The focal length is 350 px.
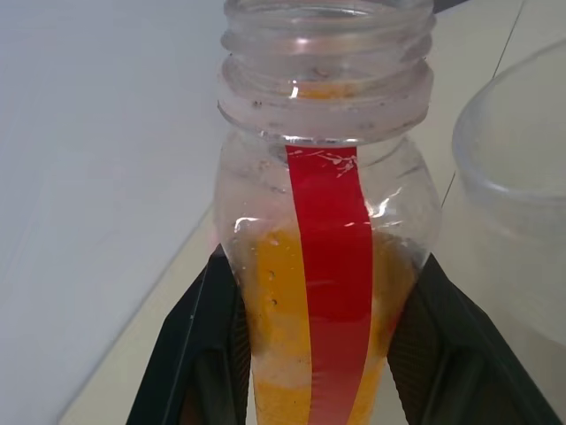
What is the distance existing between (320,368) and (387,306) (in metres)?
0.020

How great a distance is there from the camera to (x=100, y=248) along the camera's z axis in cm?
48.4

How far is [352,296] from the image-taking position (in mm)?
61

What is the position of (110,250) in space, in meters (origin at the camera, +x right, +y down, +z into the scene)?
(-0.246, 0.054, 0.492)

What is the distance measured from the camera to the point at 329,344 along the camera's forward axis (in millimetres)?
67

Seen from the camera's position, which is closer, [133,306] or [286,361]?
[286,361]

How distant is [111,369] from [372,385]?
19.36 inches

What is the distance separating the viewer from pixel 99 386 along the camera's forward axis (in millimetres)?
454

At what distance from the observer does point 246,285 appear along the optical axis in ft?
0.220

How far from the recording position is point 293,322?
0.213 ft

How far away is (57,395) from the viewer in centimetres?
45.0

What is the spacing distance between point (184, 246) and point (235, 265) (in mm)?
518

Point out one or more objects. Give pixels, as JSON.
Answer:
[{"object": "bottle", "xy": [327, 221]}]

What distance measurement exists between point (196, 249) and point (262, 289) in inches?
19.37

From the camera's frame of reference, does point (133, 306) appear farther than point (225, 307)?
Yes

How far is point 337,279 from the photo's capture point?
0.060 meters

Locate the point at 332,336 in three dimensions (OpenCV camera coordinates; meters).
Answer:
(0.009, 0.023, 0.065)

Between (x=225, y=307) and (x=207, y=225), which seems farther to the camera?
(x=207, y=225)
